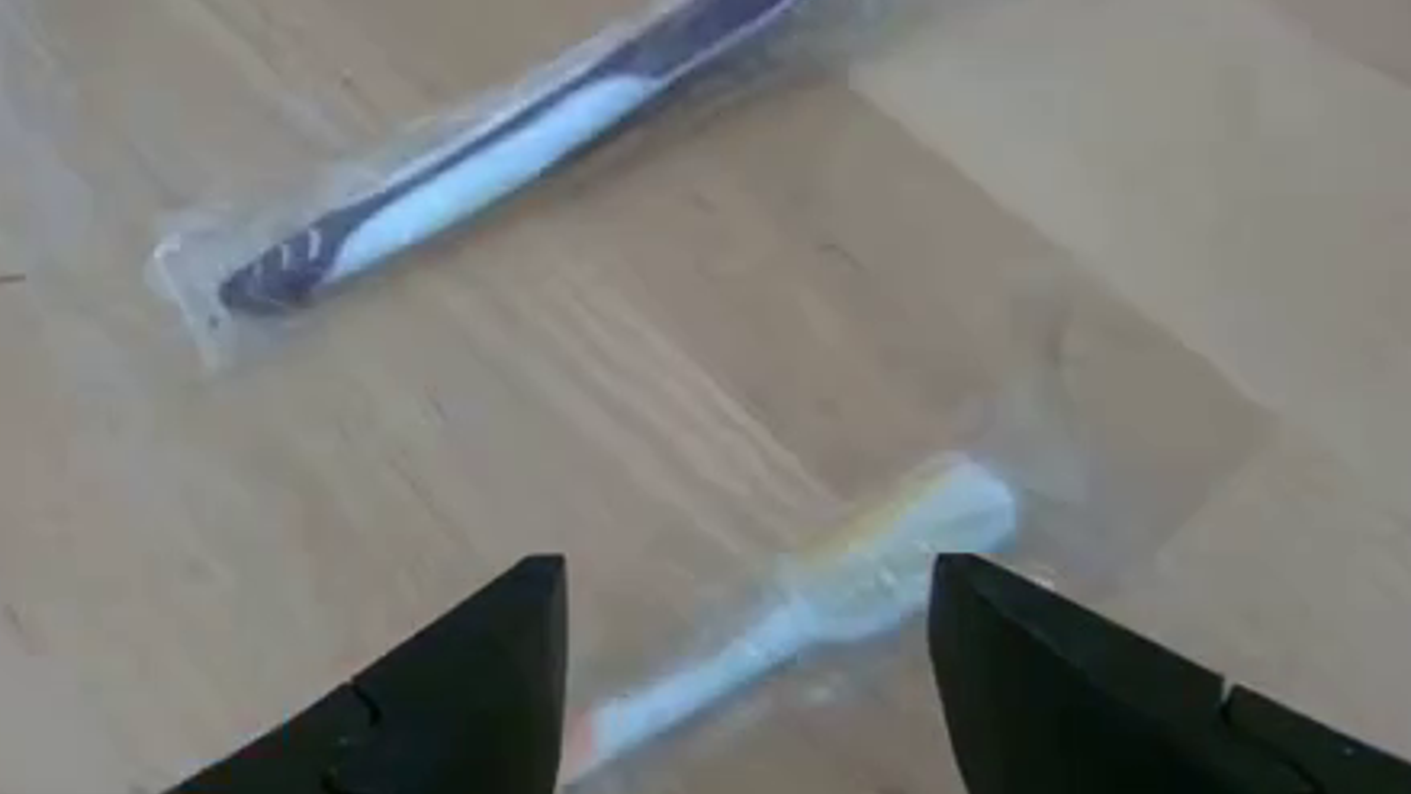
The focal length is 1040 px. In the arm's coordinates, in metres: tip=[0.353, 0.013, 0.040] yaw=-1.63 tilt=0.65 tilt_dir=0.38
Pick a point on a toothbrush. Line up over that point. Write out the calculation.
Toothbrush: at (573, 110)
Where the gripper would land: (809, 605)
Gap right in the image ≈ -0.033 m
Gap up in the image ≈ 0.075 m
Image right, in the arm's axes = (cos(yaw), sin(yaw)) = (cos(-1.63), sin(-1.63)) = (-0.059, -0.998)
Image up, in the arm's axes = (-sin(yaw), cos(yaw)) = (0.998, -0.059)
Move = gap right · image right + gap up · image up = -0.033 · (-0.059, -0.998) + 0.075 · (0.998, -0.059) = (0.077, 0.029) m
New position = tip + move = (0.353, 0.013) + (0.077, 0.029) = (0.430, 0.042) m
Distance to move = √(0.077² + 0.029²) = 0.082 m
Lined up before moving (within 0.02 m)? 0.082 ≥ 0.02, so no
